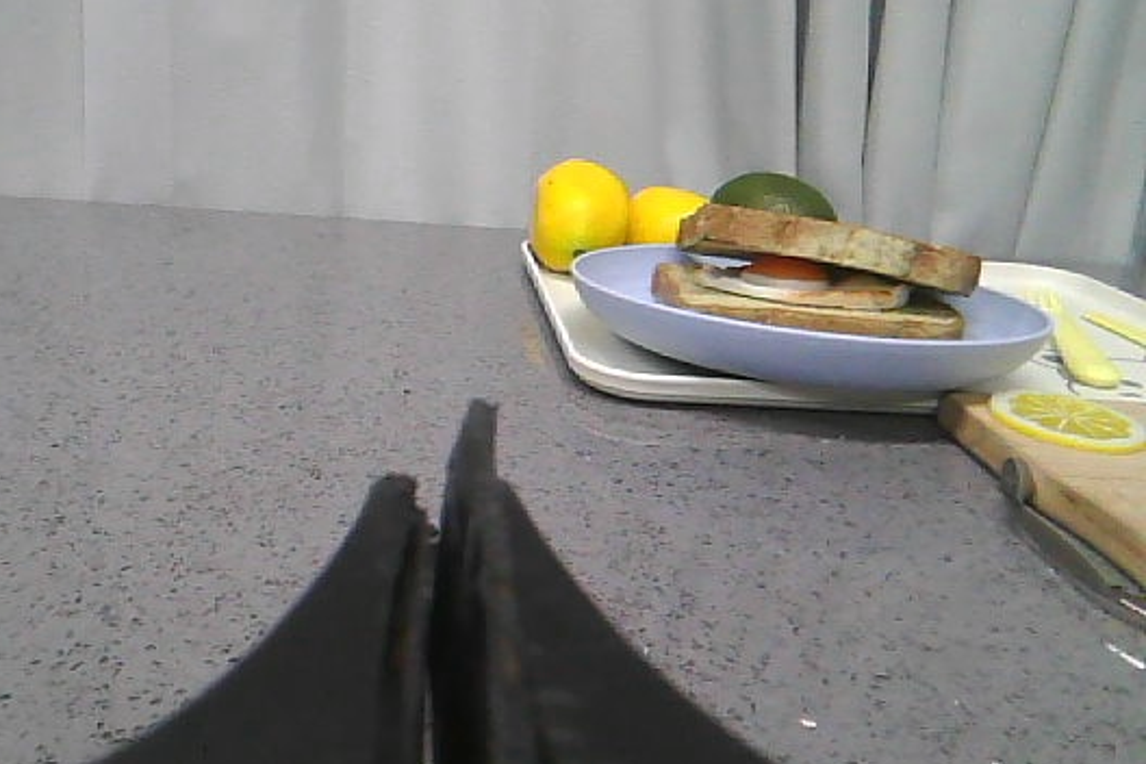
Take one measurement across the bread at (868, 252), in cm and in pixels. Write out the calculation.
Real size ≈ 14.0 cm
Edges: (679, 223), (980, 270)
Size in the image = sqrt((980 - 679)^2 + (270 - 223)^2) = 305 px
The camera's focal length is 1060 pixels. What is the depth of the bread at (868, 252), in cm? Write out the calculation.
Distance = focal length * real size / size in the image = 1060 * 14.0 / 305 = 48.7 cm
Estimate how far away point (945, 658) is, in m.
0.297
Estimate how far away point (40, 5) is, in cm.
72.0
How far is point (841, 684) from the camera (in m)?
0.281
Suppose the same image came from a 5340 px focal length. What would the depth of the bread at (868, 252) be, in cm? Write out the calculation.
Distance = focal length * real size / size in the image = 5340 * 14.0 / 305 = 245.1 cm
